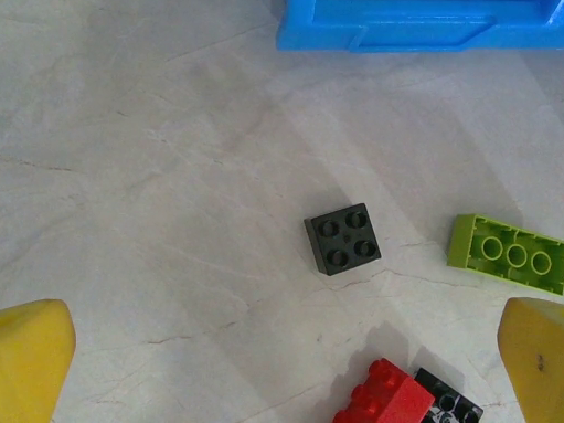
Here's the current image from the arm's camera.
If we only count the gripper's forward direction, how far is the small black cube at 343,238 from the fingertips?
12.1 cm
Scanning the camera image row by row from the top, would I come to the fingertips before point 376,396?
yes
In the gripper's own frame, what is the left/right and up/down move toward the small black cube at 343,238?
right by 3.3 cm, then down by 6.7 cm
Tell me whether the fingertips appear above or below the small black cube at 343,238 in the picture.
below
